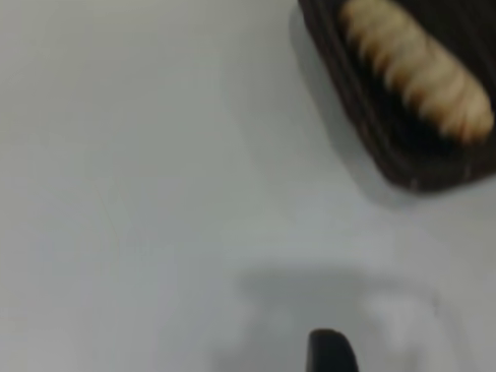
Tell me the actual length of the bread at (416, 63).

14.3cm.

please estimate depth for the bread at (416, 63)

43.4cm.

